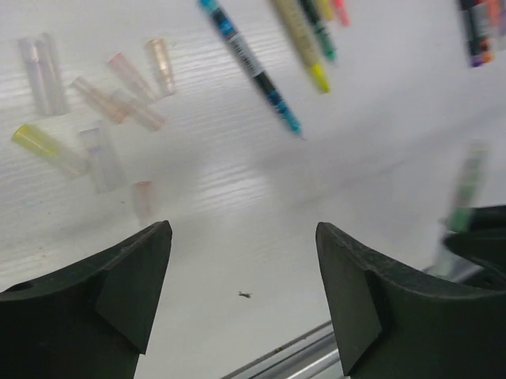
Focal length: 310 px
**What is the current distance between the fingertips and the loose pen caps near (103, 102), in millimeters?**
119 mm

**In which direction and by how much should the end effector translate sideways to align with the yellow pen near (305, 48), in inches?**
right 1.7 in

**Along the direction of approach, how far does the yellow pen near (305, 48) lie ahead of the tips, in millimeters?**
144 mm

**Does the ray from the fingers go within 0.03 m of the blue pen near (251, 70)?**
yes

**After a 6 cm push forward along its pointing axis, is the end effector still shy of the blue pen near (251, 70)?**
yes

